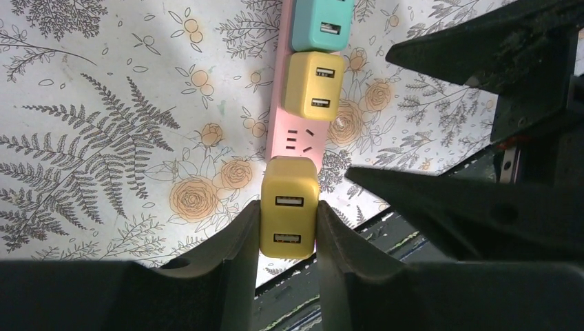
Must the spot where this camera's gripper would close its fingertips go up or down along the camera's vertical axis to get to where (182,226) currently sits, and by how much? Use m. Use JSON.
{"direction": "down", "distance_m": 0.031}

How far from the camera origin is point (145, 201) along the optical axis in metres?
0.24

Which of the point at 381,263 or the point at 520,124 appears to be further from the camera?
the point at 520,124

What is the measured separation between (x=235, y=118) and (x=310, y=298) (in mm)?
208

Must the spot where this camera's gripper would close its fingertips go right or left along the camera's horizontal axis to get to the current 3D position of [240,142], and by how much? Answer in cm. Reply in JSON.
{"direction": "left", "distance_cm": 4.2}

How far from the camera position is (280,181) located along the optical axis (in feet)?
0.42

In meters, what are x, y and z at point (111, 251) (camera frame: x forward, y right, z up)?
(0.242, -0.151, -0.068)

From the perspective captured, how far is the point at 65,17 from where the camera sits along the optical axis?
0.19 m

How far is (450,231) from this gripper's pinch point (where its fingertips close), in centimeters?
8.3

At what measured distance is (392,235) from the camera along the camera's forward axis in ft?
1.08

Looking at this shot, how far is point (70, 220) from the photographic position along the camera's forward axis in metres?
0.23

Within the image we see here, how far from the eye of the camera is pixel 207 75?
0.23m

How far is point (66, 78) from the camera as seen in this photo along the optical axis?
200 mm

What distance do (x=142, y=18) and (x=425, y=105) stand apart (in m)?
0.26

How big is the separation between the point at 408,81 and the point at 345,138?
0.264ft

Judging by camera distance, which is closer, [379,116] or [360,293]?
[360,293]

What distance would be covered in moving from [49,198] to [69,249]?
0.146 feet

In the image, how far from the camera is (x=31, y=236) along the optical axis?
0.728ft

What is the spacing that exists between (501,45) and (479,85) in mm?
34

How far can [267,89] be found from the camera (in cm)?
24.3

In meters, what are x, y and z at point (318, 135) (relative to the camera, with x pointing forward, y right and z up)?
(0.238, 0.020, 0.027)

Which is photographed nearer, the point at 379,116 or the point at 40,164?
the point at 40,164

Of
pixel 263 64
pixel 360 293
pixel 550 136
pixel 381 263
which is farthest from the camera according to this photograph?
pixel 263 64

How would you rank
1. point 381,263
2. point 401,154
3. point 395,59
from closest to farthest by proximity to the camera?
1. point 381,263
2. point 395,59
3. point 401,154

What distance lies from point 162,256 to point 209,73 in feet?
0.53

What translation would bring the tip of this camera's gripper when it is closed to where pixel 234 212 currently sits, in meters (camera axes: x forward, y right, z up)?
(0.116, -0.051, -0.021)

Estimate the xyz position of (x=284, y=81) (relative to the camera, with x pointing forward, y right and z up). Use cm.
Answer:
(21.4, -0.7, 6.3)
